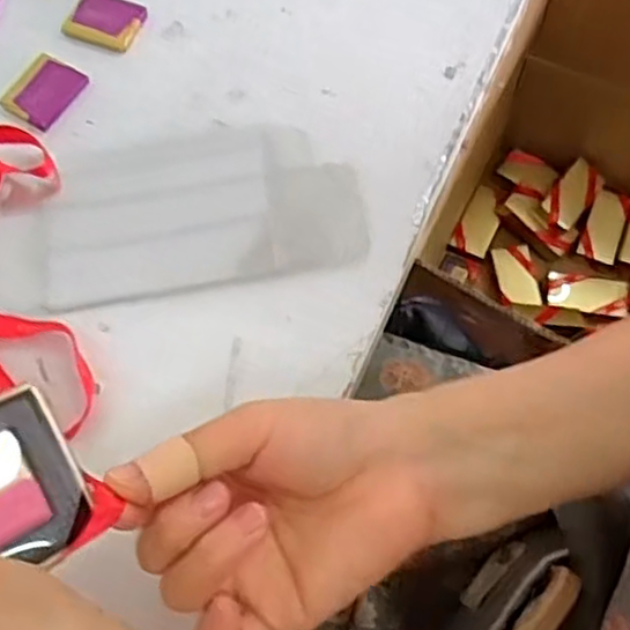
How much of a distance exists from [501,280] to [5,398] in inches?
37.51

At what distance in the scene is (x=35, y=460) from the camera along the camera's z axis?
0.264 metres

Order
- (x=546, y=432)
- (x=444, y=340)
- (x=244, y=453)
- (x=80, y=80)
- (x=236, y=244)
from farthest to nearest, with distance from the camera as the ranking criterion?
(x=444, y=340), (x=80, y=80), (x=236, y=244), (x=546, y=432), (x=244, y=453)

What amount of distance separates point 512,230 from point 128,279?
2.864 ft

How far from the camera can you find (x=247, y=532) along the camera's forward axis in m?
0.281

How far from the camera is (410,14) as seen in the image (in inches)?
17.48

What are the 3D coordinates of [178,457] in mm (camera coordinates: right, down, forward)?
(-47, 49, 277)

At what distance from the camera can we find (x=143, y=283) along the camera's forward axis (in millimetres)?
392

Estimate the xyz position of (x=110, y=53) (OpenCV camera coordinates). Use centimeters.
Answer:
(-11.7, -14.9, 44.3)

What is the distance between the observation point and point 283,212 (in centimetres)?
39.8

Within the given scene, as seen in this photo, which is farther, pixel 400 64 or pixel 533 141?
pixel 533 141

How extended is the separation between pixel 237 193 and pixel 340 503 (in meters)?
0.181

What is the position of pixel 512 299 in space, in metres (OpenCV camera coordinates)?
(0.285, -0.022, 1.118)

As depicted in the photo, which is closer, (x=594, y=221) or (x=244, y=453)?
(x=244, y=453)

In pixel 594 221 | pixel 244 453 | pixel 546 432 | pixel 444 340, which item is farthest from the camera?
pixel 594 221

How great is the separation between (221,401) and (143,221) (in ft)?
0.350

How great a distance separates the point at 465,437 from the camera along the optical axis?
0.304m

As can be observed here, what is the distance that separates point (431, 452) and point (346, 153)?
181 mm

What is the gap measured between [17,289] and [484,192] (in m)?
0.907

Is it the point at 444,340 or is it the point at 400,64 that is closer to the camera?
the point at 400,64

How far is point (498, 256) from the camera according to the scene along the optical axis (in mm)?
1144

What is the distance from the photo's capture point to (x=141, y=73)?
437 mm

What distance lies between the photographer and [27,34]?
44.5cm
